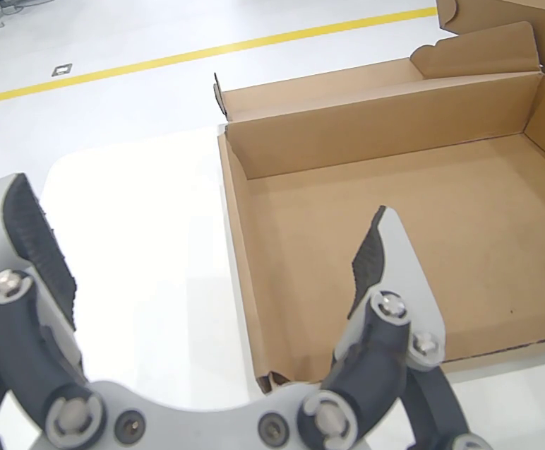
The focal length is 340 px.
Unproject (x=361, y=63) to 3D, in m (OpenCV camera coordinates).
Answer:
(0.453, -0.821, 1.753)

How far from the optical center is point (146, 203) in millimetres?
359

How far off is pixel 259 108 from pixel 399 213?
28.7cm

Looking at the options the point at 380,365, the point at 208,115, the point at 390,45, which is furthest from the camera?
the point at 390,45

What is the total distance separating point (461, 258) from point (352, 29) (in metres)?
2.02

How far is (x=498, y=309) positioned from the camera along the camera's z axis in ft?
0.93

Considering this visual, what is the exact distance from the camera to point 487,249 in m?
0.31

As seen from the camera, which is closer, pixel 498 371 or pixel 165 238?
pixel 498 371

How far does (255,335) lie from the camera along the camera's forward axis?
0.20m

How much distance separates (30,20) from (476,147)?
3464 mm

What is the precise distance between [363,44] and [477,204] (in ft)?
5.98

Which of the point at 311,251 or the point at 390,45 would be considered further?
the point at 390,45

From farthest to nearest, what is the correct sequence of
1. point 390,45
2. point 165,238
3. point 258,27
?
point 258,27, point 390,45, point 165,238

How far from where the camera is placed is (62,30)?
2.23 m

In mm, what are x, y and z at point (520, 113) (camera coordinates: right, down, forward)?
(250, -113, 372)

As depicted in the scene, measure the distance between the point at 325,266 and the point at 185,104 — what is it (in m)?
1.55

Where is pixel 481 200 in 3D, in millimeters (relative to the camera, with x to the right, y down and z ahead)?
(188, -23, 341)

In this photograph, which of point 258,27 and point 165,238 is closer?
point 165,238

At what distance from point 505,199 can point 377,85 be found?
0.28 meters

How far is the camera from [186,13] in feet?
7.27

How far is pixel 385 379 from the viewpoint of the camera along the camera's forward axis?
78 millimetres

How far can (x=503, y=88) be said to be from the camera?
35.2 cm

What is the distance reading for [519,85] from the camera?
352 millimetres
